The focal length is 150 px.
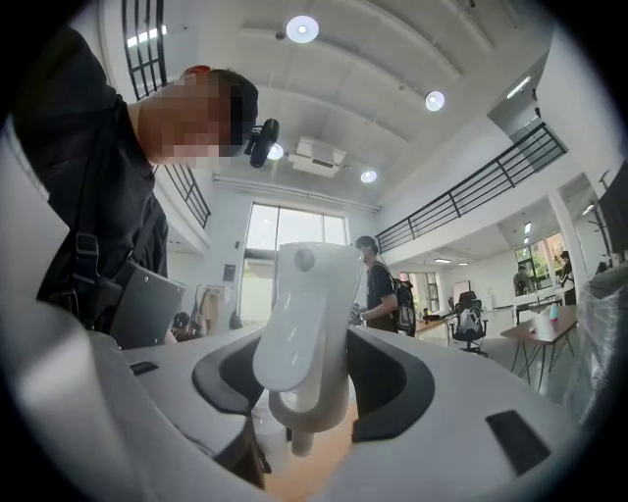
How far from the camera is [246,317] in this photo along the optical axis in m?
4.818

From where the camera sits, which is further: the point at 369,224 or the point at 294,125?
the point at 369,224

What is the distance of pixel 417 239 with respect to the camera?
516.7cm

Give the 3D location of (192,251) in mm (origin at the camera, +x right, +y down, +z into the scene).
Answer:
(-4125, 65, 4260)

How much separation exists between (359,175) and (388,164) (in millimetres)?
1505

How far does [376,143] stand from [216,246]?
7.708 m

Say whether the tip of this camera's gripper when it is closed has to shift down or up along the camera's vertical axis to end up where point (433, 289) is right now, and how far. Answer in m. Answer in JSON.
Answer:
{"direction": "down", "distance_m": 2.612}

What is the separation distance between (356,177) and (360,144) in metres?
1.839

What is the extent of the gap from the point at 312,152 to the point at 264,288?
535.5 cm

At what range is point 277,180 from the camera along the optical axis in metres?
6.133

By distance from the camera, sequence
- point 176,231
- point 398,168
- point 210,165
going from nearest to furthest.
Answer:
point 176,231
point 210,165
point 398,168

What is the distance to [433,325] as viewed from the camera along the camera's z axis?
225.2cm

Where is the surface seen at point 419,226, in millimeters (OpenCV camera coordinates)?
(4289, -916, 5200)

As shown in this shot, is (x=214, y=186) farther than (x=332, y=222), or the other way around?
(x=332, y=222)

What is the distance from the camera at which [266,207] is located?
6448mm

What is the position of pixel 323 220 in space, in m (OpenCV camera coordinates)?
(0.505, -1.480, 7.309)

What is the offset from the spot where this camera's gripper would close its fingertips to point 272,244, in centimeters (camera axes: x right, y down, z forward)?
(-168.5, -25.9, 588.5)

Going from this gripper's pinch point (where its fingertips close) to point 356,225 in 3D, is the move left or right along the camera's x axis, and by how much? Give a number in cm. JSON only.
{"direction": "right", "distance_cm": 225.1}

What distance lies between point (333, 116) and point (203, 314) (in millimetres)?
8323

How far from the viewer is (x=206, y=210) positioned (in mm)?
4821

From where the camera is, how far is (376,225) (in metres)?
7.761

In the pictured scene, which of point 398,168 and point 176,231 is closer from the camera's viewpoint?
point 176,231

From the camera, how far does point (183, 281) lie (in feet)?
13.355

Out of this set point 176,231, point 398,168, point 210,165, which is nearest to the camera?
point 176,231

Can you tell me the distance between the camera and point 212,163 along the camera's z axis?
14.991ft

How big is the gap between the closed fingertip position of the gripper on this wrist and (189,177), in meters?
5.100

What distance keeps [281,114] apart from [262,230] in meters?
4.625
